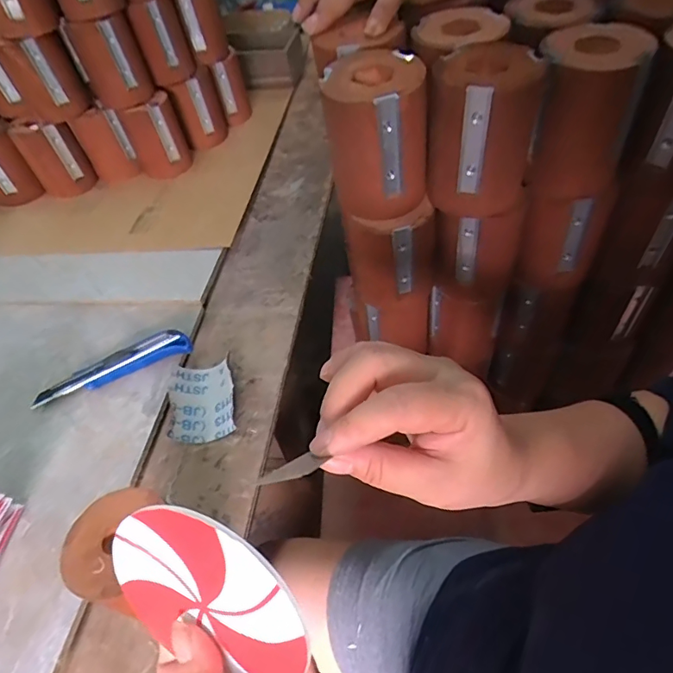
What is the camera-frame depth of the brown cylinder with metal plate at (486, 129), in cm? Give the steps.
Opposite edges: (490, 43), (479, 217)
True span across the view ≈ 13.9 cm
Apparent span = √((490 - 479)² + (217 - 43)²) = 174 px
Focal length ≈ 480 px
Distance from the camera = focal length · true span / apparent span = 480 · 13.9 / 174 = 38.3 cm
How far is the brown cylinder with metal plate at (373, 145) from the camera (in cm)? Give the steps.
Opposite edges: (373, 49), (373, 220)
True span across the view ≈ 13.9 cm
Apparent span = 220 - 49 = 171 px
Distance from the camera = focal length · true span / apparent span = 480 · 13.9 / 171 = 39.0 cm
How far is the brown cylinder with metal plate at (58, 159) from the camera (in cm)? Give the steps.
Opposite edges: (31, 121), (79, 195)
True span across the view ≈ 13.4 cm
Apparent span = √((79 - 31)² + (195 - 121)²) = 88 px
Distance from the camera = focal length · true span / apparent span = 480 · 13.4 / 88 = 73.1 cm
